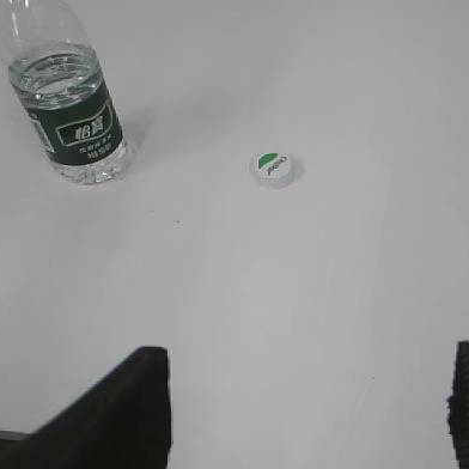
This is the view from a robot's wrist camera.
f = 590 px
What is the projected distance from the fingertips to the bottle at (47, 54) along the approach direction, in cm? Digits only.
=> 29.9
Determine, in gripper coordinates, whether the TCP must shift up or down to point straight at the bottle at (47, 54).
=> up
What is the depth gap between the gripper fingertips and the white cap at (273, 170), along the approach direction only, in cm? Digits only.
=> 34.4
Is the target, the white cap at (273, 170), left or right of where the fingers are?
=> left
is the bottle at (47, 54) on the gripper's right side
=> No
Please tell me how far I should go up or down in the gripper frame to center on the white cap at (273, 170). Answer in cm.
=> 4.7 down
